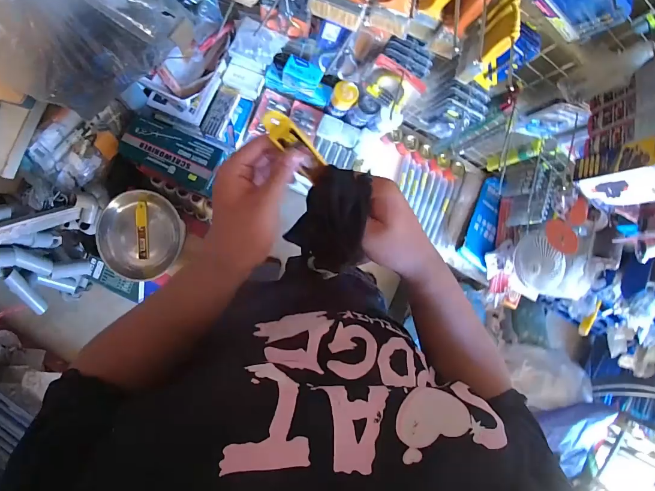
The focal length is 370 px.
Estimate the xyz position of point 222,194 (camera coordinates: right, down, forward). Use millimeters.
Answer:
(-94, -46, 323)

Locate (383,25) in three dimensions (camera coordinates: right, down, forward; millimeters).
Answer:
(110, -362, 538)

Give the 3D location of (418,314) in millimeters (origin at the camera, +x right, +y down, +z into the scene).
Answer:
(103, 77, 402)

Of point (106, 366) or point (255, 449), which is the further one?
point (106, 366)

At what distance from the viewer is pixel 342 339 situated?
1.109 ft

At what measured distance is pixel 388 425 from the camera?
0.242 m

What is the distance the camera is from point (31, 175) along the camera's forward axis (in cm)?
80.0

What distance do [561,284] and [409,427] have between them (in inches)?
44.12

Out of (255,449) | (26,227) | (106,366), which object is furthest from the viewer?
(26,227)

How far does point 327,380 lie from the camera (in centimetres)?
27.3

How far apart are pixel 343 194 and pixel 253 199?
84 millimetres

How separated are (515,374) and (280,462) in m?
1.372

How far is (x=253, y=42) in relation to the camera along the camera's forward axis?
784 mm

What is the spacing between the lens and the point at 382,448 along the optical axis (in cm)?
22.3

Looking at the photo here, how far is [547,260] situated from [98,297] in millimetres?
1802

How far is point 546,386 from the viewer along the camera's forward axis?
1.253 m

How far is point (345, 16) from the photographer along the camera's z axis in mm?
515

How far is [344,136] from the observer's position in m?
1.060

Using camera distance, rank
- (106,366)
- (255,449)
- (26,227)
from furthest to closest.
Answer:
(26,227) → (106,366) → (255,449)

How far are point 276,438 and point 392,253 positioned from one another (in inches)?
8.42

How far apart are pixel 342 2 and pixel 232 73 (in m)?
0.592

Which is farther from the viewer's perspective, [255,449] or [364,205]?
[364,205]
